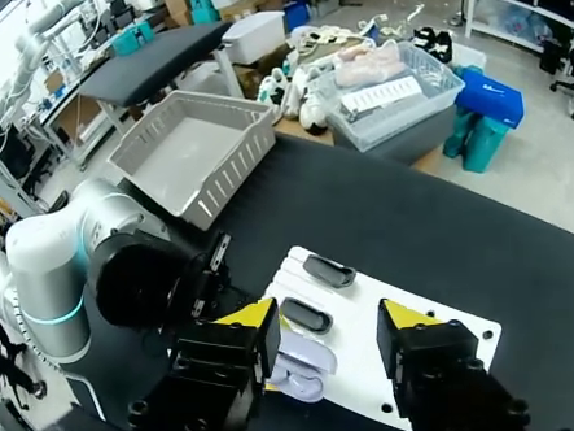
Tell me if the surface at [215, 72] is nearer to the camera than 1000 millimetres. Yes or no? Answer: No.
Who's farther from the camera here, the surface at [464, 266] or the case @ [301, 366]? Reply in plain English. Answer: The more distant is the surface at [464, 266].
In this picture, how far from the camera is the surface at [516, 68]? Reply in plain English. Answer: About 1506 millimetres.
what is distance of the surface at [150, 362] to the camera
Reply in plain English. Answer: It's roughly 345 millimetres from the lens.
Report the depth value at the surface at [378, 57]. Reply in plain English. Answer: It's roughly 784 millimetres from the lens.
